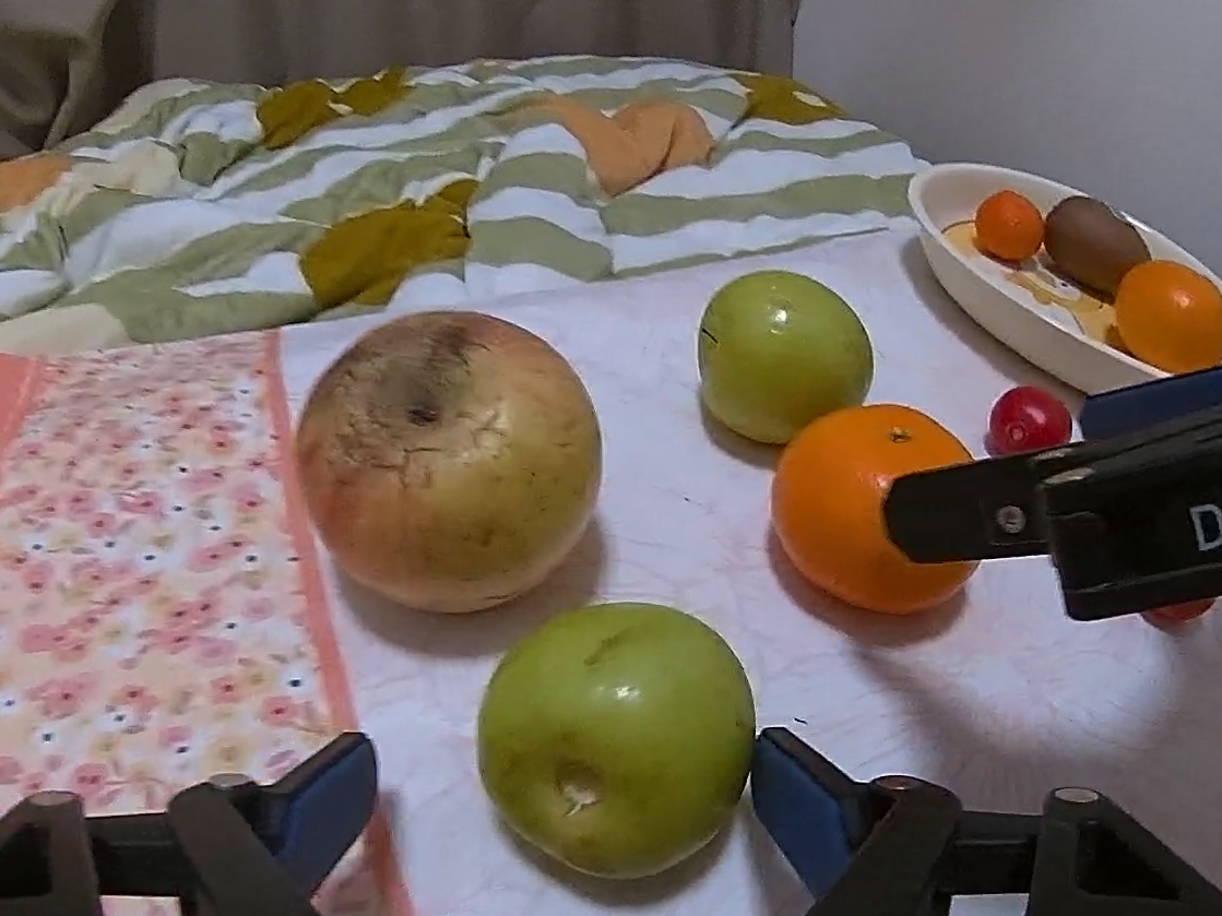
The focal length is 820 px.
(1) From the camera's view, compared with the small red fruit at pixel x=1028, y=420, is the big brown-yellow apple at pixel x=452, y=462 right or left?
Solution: Left.
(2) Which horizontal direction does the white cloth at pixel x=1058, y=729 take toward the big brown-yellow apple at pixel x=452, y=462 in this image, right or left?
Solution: Left.
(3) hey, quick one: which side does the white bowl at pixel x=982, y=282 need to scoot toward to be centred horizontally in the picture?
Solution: Left.
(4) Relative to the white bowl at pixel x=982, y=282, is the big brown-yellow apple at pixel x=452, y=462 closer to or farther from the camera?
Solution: Closer.
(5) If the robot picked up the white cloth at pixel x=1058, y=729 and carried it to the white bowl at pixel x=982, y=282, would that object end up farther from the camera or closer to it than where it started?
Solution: Farther.
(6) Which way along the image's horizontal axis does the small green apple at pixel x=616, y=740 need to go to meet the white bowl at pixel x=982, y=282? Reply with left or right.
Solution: Right.
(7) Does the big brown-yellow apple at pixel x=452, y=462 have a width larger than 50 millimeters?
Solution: Yes.
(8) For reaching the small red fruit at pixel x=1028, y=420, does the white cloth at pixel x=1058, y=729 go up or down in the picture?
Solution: Up.
